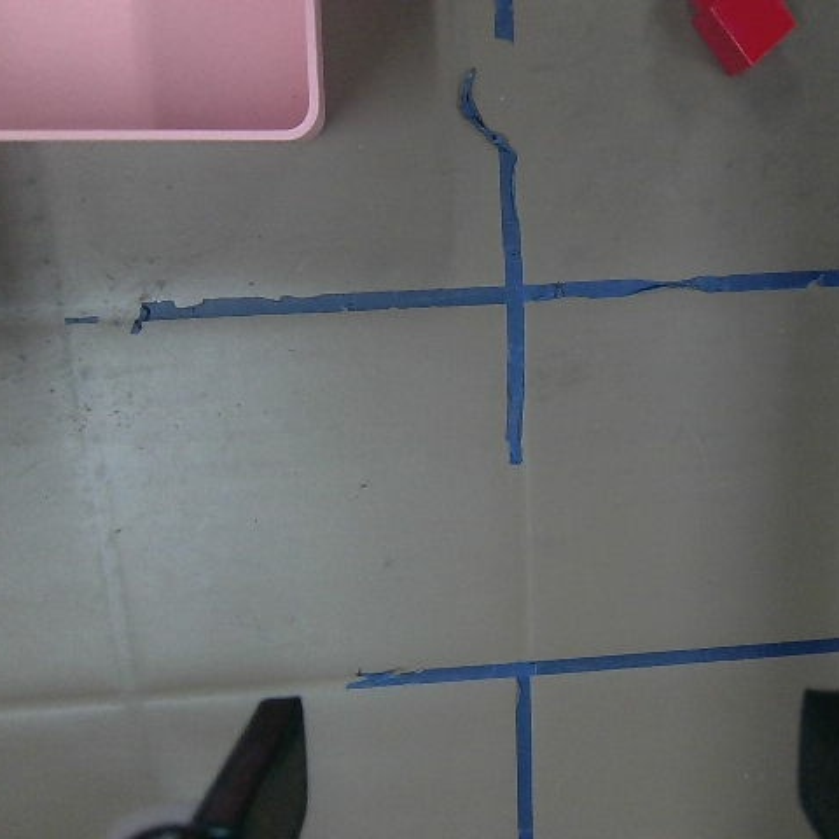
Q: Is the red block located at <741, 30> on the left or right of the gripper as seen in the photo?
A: right
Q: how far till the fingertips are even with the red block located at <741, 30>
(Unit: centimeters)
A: about 28.7 cm
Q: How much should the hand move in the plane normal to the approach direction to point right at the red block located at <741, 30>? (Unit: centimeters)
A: right 11.9 cm, up 22.9 cm
